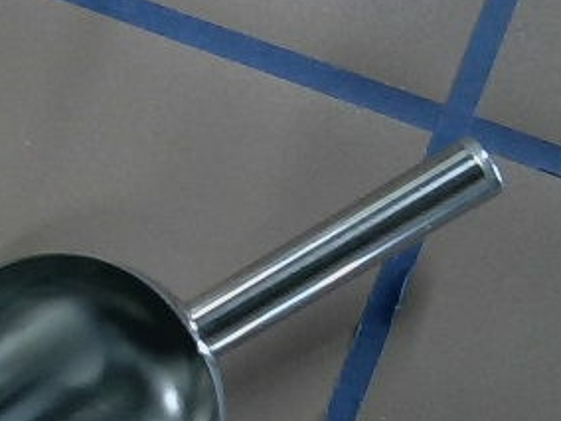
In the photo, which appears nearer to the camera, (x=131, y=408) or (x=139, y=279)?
(x=139, y=279)

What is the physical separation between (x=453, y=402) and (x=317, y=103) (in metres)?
0.11

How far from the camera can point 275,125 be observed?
1.038ft

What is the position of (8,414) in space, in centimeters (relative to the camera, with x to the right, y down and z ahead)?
(-8.6, 6.5, 28.1)

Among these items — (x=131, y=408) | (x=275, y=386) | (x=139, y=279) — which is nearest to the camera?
(x=139, y=279)

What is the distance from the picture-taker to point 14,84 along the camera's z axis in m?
0.31

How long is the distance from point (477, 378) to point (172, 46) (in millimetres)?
152

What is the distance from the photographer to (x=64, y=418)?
0.926 ft

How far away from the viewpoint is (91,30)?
31.8 centimetres

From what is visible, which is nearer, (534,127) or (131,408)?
(131,408)

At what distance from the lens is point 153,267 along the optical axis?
309 mm

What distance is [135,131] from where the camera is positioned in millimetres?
314

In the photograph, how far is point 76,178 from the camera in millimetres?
311

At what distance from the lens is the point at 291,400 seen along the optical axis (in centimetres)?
30.5

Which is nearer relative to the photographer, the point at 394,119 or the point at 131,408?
the point at 131,408

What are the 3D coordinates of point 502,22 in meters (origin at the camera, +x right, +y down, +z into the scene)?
(0.074, -0.063, 0.324)

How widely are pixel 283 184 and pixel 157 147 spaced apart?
0.148 feet

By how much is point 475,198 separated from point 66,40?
150mm

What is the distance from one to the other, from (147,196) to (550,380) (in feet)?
0.48

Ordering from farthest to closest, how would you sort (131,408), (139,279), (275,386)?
(275,386), (131,408), (139,279)

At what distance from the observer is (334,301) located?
310 millimetres

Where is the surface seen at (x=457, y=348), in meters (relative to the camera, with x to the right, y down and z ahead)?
(0.058, 0.046, 0.310)

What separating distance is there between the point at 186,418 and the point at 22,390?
0.05m
